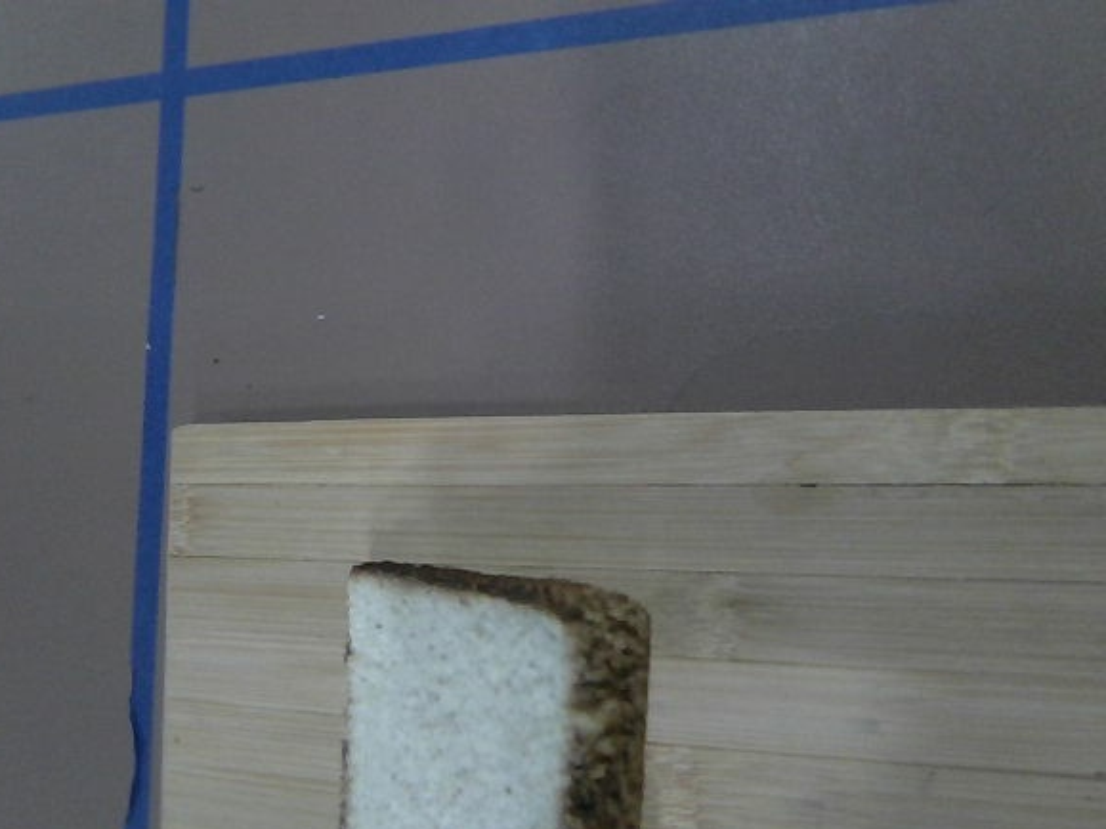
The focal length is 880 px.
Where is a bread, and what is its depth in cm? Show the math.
Position in the image: (467, 747)
Edge pixels: (346, 738), (644, 746)
Size in the image = √((644 − 346)² + (746 − 738)²) = 298 px
Actual size ≈ 5.6 cm
Depth = focal length × actual size / size in the image = 880 × 5.6 / 298 = 16.5 cm
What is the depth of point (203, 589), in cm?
28.0
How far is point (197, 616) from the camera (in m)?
0.280
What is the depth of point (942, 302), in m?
0.238
